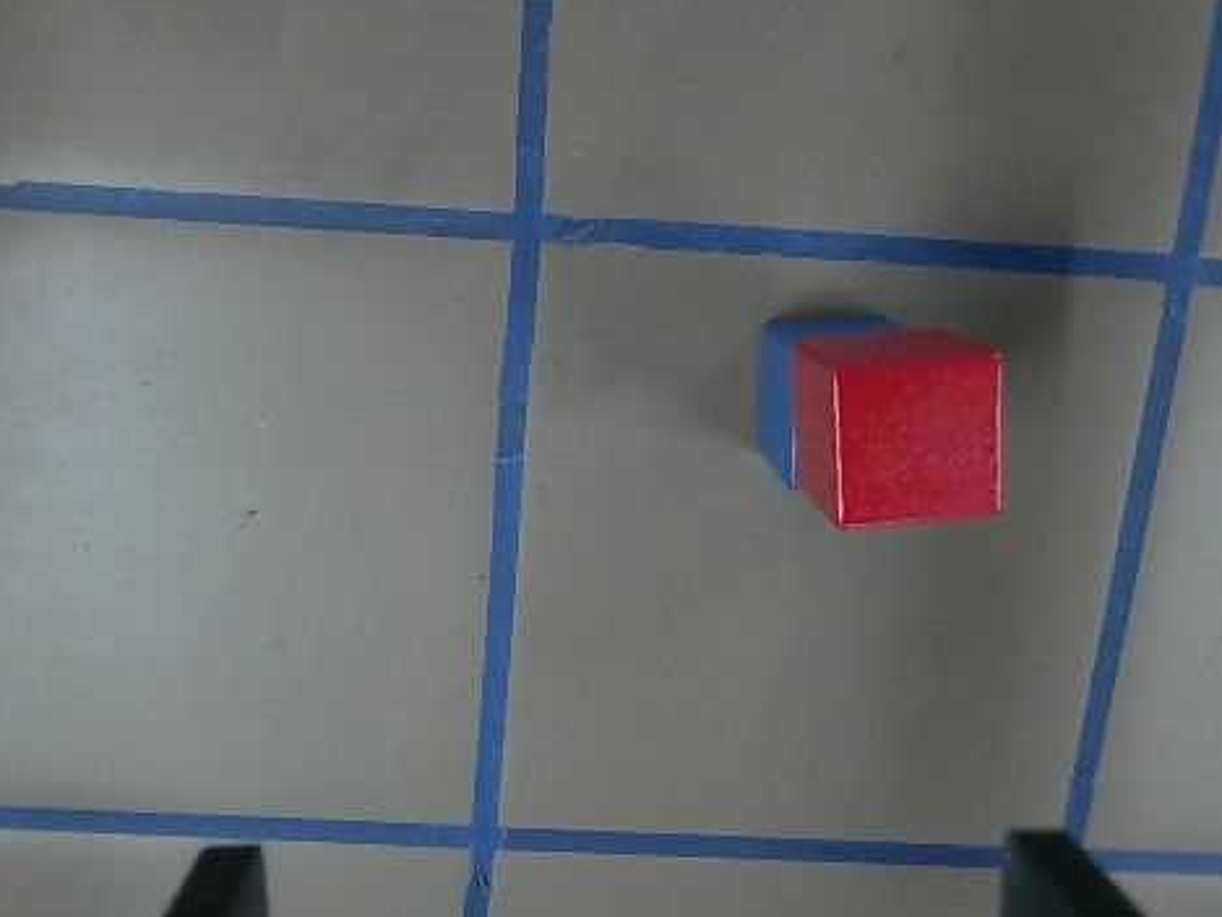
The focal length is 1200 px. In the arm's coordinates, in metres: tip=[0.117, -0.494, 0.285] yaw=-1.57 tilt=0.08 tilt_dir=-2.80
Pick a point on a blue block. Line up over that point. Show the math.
Blue block: at (777, 425)
Where the gripper would land: (551, 454)
Offset right in the image ~ 0.077 m
Offset up in the image ~ 0.014 m
Image right, in the arm's axes = (cos(yaw), sin(yaw)) = (cos(-1.57), sin(-1.57)) = (0.001, -1.000)
Image up, in the arm's axes = (-sin(yaw), cos(yaw)) = (1.000, 0.001)
Move = offset right * image right + offset up * image up = 0.077 * (0.001, -1.000) + 0.014 * (1.000, 0.001) = (0.014, -0.077) m
New position = tip + move = (0.117, -0.494) + (0.014, -0.077) = (0.131, -0.571) m
Length of the move = sqrt(0.014**2 + (-0.077)**2) = 0.078 m
Lined up to begin with (within 0.02 m)? 0.078 >= 0.02, so no
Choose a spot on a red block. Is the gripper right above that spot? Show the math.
Red block: at (900, 407)
Where the gripper would land: (551, 454)
Offset right in the image ~ 0.097 m
Offset up in the image ~ 0.031 m
Image right, in the arm's axes = (cos(yaw), sin(yaw)) = (cos(-1.57), sin(-1.57)) = (0.001, -1.000)
Image up, in the arm's axes = (-sin(yaw), cos(yaw)) = (1.000, 0.001)
Move = offset right * image right + offset up * image up = 0.097 * (0.001, -1.000) + 0.031 * (1.000, 0.001) = (0.031, -0.097) m
New position = tip + move = (0.117, -0.494) + (0.031, -0.097) = (0.148, -0.591) m
Length of the move = sqrt(0.031**2 + (-0.097)**2) = 0.102 m
Lined up (within 0.02 m)? 0.102 >= 0.02, so no
